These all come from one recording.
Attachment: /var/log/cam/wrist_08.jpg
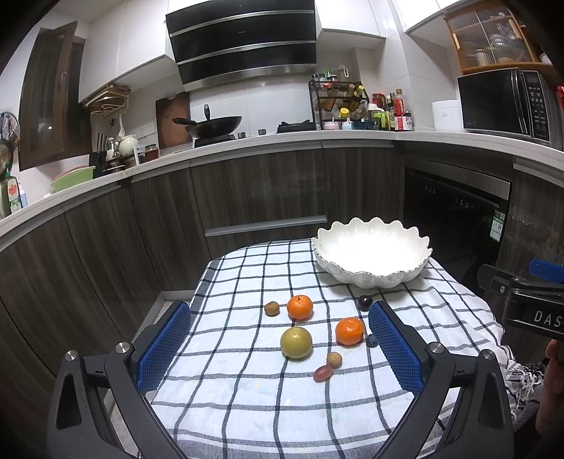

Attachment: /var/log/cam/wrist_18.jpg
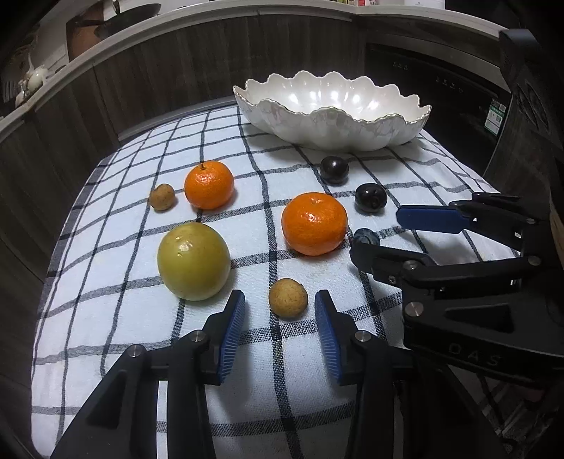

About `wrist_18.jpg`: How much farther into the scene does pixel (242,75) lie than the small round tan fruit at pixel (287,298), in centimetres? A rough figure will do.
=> ~48 cm.
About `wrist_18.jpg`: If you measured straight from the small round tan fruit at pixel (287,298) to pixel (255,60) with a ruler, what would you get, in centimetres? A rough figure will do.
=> ~79 cm.
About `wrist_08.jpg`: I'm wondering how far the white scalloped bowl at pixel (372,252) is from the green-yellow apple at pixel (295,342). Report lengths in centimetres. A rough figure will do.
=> ~36 cm.
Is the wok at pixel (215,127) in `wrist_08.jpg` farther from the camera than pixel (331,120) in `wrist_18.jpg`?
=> Yep.
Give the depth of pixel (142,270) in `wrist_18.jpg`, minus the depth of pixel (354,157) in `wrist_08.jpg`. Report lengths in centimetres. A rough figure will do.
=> -73 cm.
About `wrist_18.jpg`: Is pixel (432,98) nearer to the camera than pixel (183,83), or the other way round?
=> Pixel (432,98).
